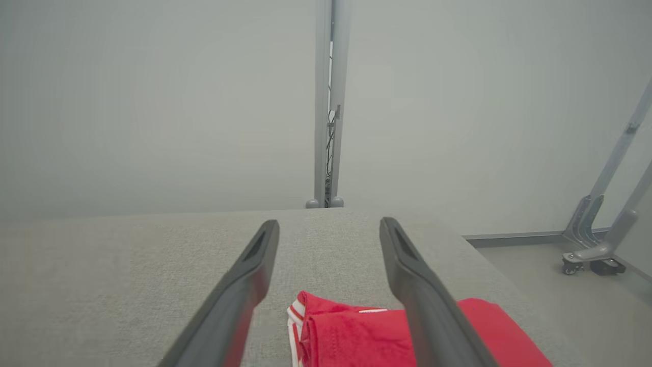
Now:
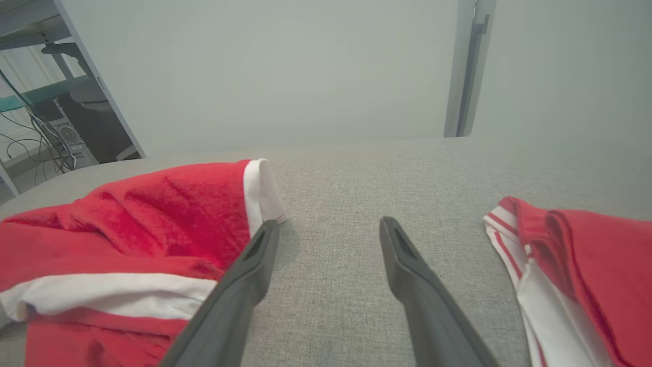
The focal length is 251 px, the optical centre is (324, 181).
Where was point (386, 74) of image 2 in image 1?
[260, 141]
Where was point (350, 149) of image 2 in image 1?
[202, 225]
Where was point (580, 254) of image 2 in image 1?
[323, 356]
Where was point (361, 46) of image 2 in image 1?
[235, 114]
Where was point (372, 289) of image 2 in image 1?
out of view
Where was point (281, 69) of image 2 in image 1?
[149, 126]
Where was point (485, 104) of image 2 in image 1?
[346, 171]
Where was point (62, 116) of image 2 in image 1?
out of view
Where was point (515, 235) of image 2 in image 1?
[303, 328]
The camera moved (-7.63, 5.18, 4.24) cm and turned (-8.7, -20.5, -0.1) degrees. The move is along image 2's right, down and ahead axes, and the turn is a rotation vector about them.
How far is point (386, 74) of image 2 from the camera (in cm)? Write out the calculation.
Match in image 1: (260, 141)
Lens distortion: small
With the camera's turn undone = (260, 141) rotated by (8.7, 20.5, 0.1) degrees = (351, 102)
Parallax in x = 351 - 386 = -35 px
Pixels from centre = 351 - 324 = 27 px
Depth = (focal length * move right - pixels from centre * move ahead) / parallax = (251 * (-7.63) - 27 * 4.24) / (-35) = (-1915.13 - 114.48) / (-35) = -2029.61 / (-35) = 58.0 cm
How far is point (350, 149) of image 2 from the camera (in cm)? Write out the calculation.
Match in image 1: (202, 225)
Lens distortion: small
With the camera's turn undone = (202, 225) rotated by (8.7, 20.5, 0.1) degrees = (301, 184)
Parallax in x = 301 - 350 = -49 px
Pixels from centre = 301 - 324 = -23 px
Depth = (focal length * move right - pixels from centre * move ahead) / parallax = (251 * (-7.63) - (-23) * 4.24) / (-49) = (-1915.13 - (-97.52)) / (-49) = -1817.61 / (-49) = 37.1 cm
